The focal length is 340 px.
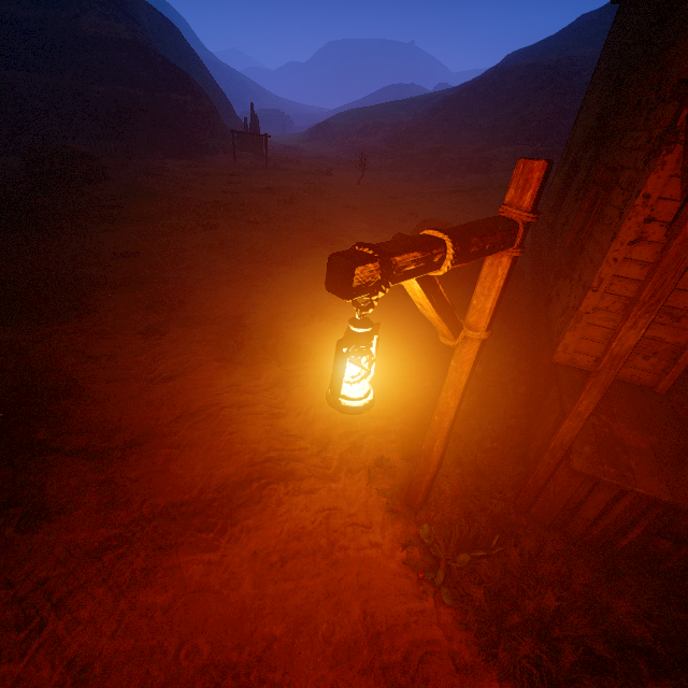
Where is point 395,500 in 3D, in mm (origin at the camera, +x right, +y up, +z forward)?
(567, -1737, 3820)

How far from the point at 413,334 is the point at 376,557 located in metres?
4.48

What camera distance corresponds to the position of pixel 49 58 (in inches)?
900

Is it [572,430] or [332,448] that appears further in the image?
[332,448]

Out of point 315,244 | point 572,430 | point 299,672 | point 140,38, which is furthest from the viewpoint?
point 140,38

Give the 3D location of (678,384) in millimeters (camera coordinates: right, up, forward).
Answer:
(4457, -536, 4578)

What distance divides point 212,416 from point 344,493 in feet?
6.77

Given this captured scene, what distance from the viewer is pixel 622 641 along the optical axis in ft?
8.74

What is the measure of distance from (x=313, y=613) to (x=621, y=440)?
3.44 metres

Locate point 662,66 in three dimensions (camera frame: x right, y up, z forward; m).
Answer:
(3.92, 3.41, 4.23)

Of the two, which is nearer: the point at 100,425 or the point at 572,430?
the point at 572,430

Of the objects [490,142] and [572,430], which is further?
[490,142]

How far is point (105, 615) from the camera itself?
2.74m

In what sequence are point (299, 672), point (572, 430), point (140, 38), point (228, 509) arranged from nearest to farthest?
point (299, 672), point (572, 430), point (228, 509), point (140, 38)

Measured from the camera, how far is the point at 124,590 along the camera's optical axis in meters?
2.88

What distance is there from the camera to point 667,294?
2418 millimetres

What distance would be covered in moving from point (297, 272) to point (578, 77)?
1436 inches

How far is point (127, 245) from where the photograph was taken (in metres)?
9.63

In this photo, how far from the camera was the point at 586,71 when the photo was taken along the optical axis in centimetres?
3030

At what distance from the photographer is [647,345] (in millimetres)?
4223

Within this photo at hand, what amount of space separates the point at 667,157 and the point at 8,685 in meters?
6.98

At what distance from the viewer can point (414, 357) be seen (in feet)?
20.7

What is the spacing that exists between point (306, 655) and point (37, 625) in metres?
2.08
